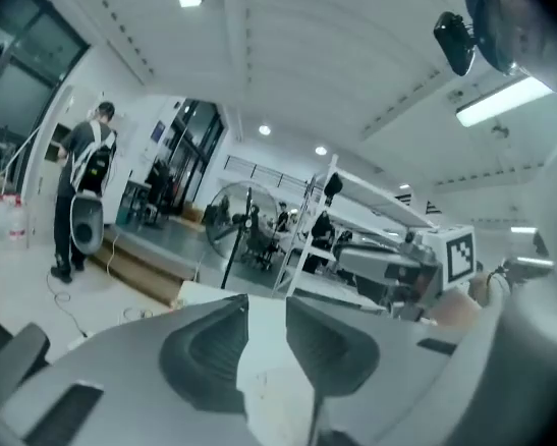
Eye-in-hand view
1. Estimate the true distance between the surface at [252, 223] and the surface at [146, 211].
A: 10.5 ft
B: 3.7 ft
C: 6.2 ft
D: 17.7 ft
A
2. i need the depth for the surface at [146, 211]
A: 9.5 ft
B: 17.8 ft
A
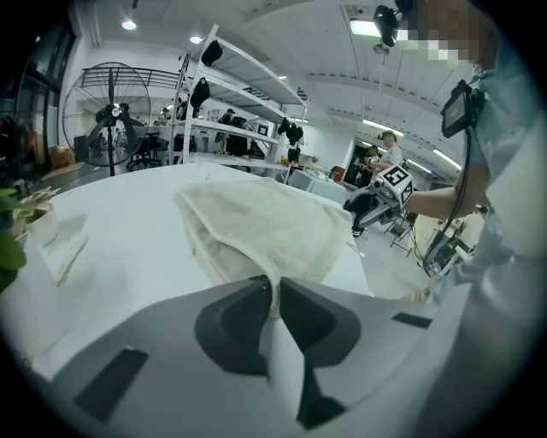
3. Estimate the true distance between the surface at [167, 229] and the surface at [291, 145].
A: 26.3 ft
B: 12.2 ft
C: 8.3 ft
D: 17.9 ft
C
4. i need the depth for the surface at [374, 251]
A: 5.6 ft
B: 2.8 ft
A
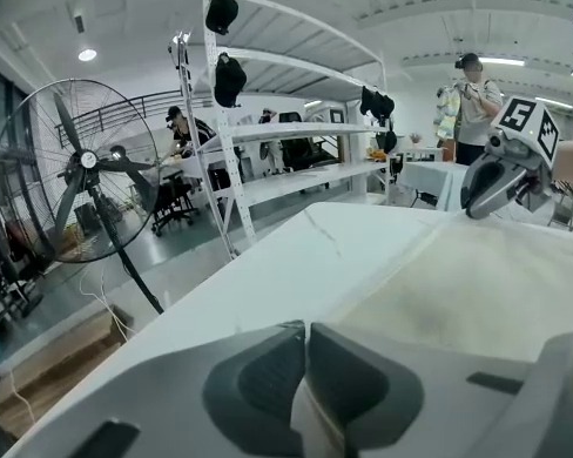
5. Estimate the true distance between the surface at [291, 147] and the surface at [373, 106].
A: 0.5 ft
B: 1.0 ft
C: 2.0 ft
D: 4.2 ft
D
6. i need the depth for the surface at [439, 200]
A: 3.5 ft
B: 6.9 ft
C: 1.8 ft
A
